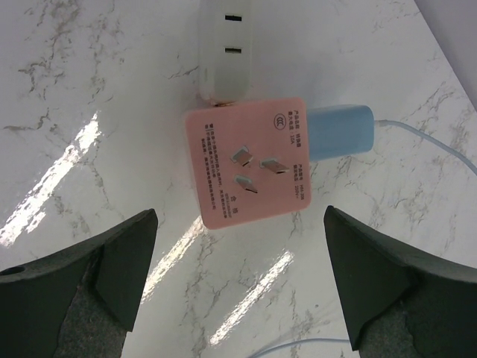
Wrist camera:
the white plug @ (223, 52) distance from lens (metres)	0.123
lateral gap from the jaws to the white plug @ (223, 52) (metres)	left by 0.006
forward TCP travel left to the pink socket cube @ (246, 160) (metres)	0.014
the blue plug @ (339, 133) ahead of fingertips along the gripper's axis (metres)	0.039
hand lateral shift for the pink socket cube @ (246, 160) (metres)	right by 0.003
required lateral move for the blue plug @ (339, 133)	right
